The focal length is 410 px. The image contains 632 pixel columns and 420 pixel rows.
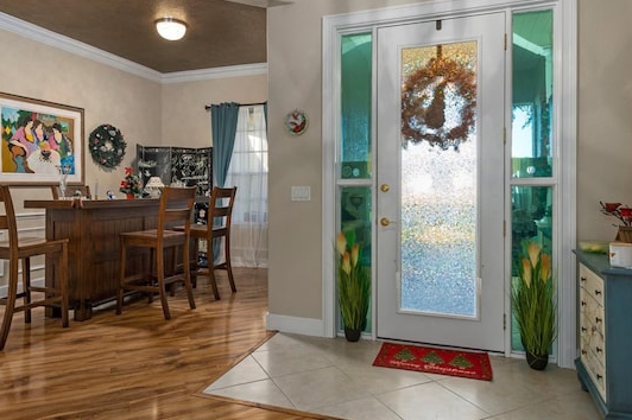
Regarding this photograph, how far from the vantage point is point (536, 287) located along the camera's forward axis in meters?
2.49

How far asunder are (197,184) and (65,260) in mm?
2813

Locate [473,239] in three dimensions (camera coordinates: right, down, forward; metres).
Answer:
(1.06, 0.19, 2.77)

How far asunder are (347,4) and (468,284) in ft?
7.09

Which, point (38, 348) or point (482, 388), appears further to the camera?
point (38, 348)

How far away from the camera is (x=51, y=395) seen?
225 cm

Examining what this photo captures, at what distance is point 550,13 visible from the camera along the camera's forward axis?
2561mm

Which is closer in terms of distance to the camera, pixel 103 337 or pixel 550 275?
pixel 550 275

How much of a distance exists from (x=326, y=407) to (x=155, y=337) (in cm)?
161

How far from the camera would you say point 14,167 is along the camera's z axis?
431 centimetres

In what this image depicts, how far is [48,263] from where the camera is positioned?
11.9ft

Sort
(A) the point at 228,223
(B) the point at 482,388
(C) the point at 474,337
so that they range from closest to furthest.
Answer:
(B) the point at 482,388, (C) the point at 474,337, (A) the point at 228,223

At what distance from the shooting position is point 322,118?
3045 millimetres

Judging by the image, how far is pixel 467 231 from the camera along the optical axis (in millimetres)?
2785

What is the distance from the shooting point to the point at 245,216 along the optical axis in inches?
233

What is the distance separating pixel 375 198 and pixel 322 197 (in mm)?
397

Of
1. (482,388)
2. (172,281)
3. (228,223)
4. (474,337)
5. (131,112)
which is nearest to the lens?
(482,388)

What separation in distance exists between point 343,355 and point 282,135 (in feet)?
5.45

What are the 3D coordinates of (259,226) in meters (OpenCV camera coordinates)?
(-0.80, 0.22, 5.85)

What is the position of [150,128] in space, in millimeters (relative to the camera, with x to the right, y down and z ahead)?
(-2463, -1214, 6140)

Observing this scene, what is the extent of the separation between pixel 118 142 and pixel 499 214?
4.87 metres

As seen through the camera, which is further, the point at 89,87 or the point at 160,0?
the point at 89,87

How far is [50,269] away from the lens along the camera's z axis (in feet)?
11.9
